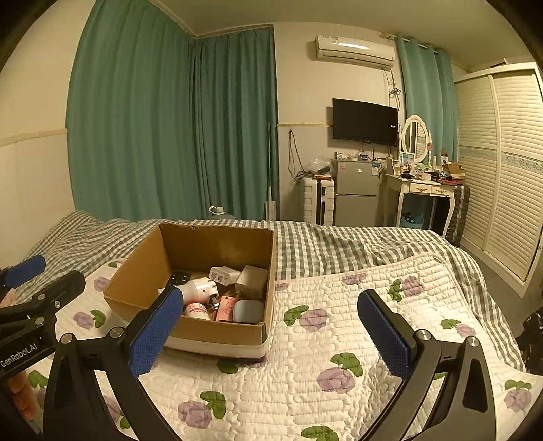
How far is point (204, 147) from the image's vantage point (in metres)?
2.18

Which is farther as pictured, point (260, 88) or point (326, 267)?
point (260, 88)

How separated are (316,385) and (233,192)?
2256mm

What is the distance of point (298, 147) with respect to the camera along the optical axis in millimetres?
2050

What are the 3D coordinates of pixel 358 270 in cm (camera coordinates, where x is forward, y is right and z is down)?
(37.2, 16.9, 8.1)

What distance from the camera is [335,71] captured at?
1.70 m

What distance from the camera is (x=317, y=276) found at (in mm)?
386

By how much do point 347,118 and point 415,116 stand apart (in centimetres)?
80.8

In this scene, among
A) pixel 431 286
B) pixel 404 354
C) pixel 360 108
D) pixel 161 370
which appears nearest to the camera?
pixel 404 354

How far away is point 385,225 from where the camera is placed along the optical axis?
80.36 inches

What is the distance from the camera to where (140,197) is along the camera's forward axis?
1.32 meters

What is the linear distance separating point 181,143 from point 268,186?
1.04 m

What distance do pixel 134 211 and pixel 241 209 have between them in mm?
1295

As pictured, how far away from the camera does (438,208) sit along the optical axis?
1809 mm

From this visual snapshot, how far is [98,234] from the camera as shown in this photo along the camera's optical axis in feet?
1.76

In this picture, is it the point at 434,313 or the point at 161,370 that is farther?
the point at 434,313

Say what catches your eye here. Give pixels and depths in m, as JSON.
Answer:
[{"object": "pale blue case", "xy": [249, 311], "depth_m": 0.296}, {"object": "fridge", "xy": [356, 193], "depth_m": 1.755}, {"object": "dressing table", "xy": [421, 189], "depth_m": 1.565}, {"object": "floral white quilt", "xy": [339, 339], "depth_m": 0.264}]

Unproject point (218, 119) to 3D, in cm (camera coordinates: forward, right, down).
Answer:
(206.6, -58.2, -120.9)
